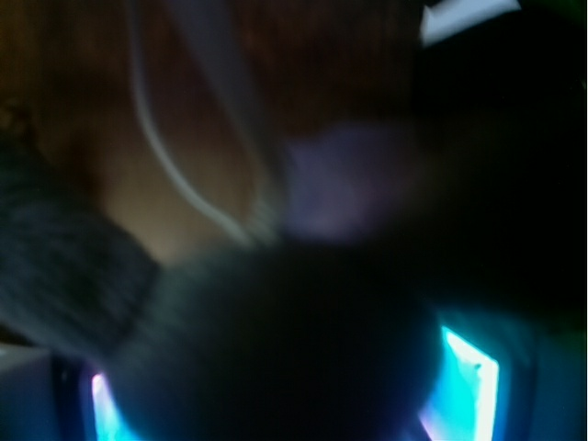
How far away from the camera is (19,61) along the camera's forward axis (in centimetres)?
6.4

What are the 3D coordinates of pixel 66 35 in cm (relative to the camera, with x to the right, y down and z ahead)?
(-5.0, -4.4, 6.5)

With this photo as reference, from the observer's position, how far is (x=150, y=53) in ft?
0.223

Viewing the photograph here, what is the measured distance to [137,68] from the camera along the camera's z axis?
0.068 m

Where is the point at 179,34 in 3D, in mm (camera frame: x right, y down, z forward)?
(-23, -44, 68)

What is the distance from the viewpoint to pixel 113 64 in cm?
6.8

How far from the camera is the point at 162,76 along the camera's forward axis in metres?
0.067

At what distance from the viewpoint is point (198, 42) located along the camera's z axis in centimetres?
6.8

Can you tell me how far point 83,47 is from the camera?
6.6cm

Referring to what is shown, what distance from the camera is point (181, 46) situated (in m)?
0.068

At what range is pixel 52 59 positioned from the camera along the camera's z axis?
65 mm

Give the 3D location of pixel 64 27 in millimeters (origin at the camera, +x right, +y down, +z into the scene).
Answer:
(-50, -46, 64)
